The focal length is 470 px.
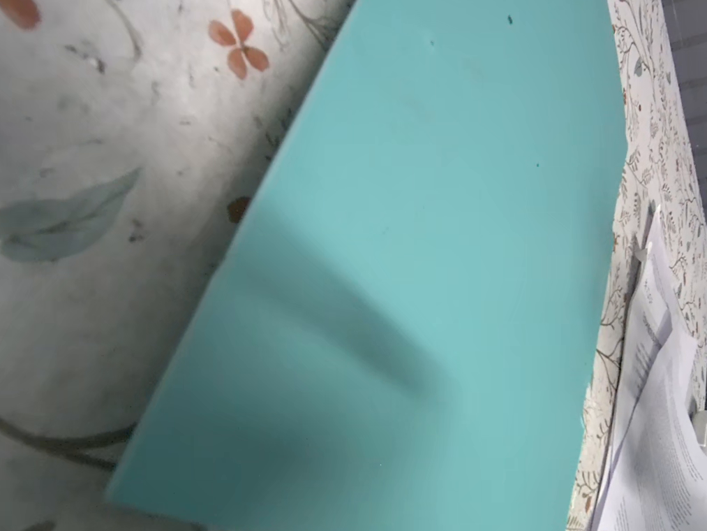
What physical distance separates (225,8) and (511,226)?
117 mm

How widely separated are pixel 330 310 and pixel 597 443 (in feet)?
0.845

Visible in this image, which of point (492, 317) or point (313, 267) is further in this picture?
point (492, 317)

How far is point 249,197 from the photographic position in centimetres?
11.6

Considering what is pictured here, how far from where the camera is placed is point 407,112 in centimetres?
13.2

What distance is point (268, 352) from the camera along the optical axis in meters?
0.100

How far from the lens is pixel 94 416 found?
91 mm

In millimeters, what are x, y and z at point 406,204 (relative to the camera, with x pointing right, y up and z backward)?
(16, 16, -132)

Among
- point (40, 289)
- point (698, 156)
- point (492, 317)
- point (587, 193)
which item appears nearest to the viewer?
point (40, 289)

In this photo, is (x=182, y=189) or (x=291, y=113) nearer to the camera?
(x=182, y=189)

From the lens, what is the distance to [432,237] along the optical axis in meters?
0.140

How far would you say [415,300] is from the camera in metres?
0.134

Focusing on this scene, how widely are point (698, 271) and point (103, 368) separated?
0.740 meters

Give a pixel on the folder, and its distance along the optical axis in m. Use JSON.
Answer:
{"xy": [418, 240], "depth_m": 0.135}

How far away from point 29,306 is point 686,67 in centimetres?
69.2

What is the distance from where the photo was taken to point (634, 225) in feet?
1.197

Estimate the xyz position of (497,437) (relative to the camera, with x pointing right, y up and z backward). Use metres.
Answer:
(0.056, -0.062, -0.173)

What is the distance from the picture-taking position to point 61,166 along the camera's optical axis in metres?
0.090
